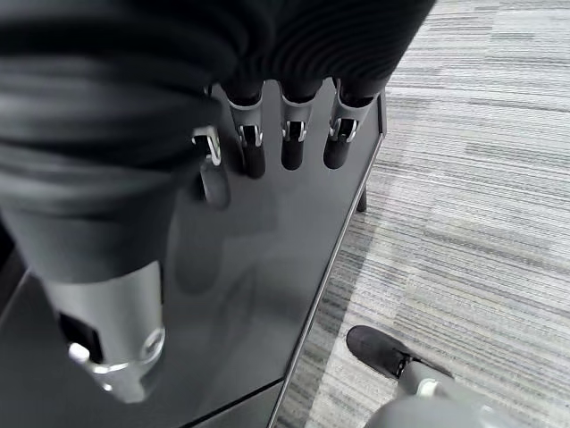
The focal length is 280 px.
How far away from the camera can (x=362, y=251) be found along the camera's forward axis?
24.46 inches

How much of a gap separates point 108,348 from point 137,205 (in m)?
0.04

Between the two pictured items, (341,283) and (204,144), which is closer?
(204,144)

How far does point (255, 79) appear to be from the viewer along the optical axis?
0.08 meters

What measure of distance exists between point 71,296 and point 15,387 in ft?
0.28

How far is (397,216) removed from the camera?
62.3cm

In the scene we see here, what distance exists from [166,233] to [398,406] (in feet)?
0.56

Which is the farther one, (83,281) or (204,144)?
(204,144)

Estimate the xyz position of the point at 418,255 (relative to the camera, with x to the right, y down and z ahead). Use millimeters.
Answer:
(267, 85, 578)

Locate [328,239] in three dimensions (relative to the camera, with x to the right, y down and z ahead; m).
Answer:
(0.057, 0.034, 0.375)

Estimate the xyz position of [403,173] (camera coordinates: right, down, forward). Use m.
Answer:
(0.265, -0.090, 0.656)

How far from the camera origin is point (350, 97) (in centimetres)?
11.3

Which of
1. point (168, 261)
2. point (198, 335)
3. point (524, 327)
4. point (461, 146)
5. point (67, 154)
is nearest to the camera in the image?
point (67, 154)

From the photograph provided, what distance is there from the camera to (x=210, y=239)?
0.18 metres

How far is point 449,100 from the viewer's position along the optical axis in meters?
0.68

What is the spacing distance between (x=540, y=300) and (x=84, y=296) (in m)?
0.65

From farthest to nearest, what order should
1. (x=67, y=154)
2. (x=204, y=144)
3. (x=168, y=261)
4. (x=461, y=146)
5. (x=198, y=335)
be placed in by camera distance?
(x=461, y=146)
(x=198, y=335)
(x=168, y=261)
(x=204, y=144)
(x=67, y=154)

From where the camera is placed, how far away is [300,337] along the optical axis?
37.5 centimetres

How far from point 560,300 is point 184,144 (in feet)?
2.15

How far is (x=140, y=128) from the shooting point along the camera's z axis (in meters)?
0.05

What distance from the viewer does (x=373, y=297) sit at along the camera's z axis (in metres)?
0.58

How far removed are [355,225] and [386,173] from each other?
14.2cm

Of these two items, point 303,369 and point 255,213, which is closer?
point 255,213
